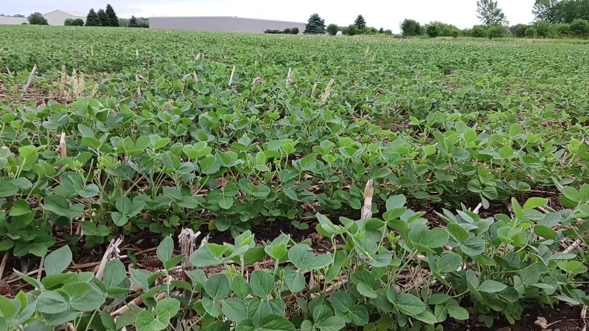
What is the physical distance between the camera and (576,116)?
351 centimetres

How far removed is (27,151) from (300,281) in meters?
1.09

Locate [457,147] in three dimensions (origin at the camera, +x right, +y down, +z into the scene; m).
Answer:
(0.83, -0.09, 2.00)

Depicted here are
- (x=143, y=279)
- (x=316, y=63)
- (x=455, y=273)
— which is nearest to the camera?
(x=143, y=279)

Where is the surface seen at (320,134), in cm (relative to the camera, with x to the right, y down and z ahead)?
(16, -19, 236)

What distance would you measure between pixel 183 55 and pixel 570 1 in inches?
3131

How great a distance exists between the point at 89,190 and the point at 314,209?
929mm

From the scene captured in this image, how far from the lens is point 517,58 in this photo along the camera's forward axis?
27.8 feet

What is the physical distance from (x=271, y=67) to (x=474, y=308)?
4403 mm

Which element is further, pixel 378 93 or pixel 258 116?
pixel 378 93

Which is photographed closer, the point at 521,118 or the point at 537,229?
the point at 537,229

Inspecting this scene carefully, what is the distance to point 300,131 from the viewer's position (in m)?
2.39

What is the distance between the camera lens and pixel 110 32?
1469 centimetres

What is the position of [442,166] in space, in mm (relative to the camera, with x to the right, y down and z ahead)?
(685, 6, 1811)

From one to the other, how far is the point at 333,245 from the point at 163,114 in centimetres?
147

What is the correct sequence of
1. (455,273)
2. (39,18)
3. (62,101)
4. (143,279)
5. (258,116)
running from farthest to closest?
(39,18), (62,101), (258,116), (455,273), (143,279)

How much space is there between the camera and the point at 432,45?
1344cm

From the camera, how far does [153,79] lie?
12.6 feet

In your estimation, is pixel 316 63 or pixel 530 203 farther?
pixel 316 63

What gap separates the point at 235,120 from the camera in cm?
232

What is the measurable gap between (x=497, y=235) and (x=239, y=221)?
3.03 feet

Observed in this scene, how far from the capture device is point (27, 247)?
1.30 meters

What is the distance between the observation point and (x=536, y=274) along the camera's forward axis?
1.09 metres
